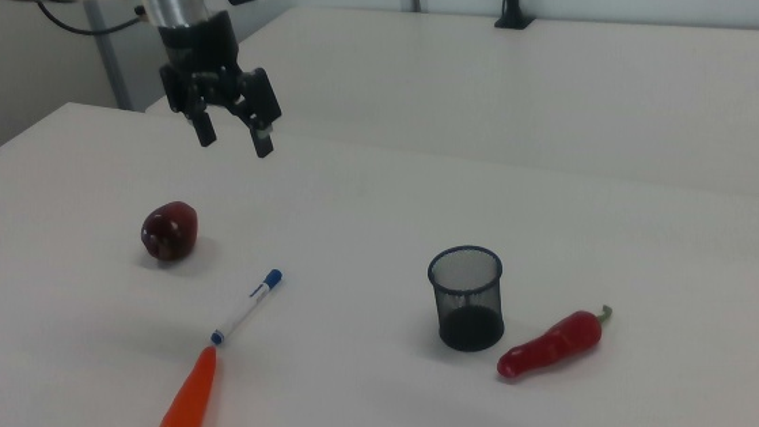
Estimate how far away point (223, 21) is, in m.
0.873
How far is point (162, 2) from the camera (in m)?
0.830
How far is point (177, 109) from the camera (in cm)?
97.1
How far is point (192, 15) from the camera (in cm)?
83.9
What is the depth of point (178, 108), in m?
0.969
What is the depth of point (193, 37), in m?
0.857
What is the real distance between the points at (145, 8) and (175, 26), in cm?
3.4
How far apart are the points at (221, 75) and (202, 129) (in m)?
0.109
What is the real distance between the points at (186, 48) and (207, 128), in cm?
14.2
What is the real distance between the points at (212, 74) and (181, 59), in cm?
4.0
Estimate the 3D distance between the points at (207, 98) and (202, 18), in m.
0.105
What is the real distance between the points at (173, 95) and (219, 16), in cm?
13.0
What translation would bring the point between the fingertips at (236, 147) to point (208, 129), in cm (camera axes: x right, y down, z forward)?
-3.7, -2.2, 1.7
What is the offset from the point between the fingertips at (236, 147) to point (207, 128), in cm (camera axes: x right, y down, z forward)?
-3.8, -2.3, 1.5
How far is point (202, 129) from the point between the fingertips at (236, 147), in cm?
4.8
